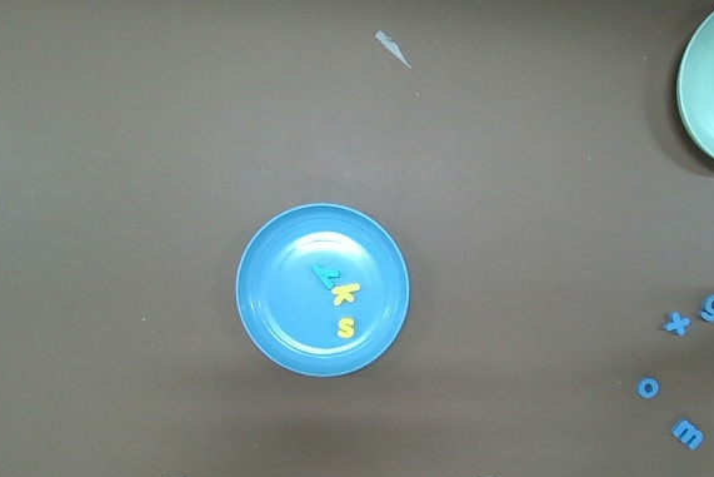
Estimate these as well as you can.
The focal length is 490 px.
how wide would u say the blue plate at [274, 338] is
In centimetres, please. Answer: About 19.8 centimetres.
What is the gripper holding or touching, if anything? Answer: Nothing that can be seen.
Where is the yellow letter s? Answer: The yellow letter s is on the blue plate in the middle of the photo.
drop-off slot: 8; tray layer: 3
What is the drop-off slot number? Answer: The drop-off slot number is 8.
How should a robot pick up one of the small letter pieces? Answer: Pinch it gently by its edges.
